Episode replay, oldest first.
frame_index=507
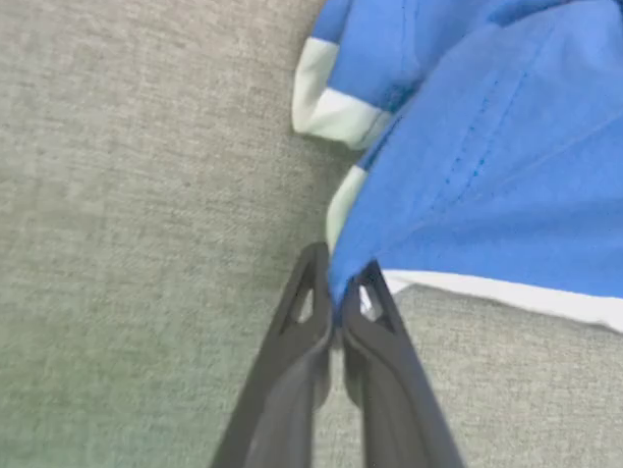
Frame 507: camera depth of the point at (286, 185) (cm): 12.0
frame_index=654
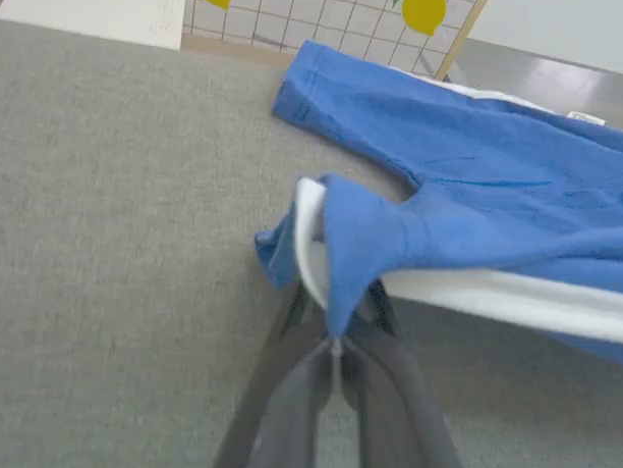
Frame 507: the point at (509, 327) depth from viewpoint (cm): 15.0
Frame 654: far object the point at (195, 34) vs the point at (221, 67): point at (195, 34)
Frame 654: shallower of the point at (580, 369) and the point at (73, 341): point at (73, 341)
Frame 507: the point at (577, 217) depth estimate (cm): 14.4
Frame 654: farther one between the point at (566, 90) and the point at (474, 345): point at (566, 90)
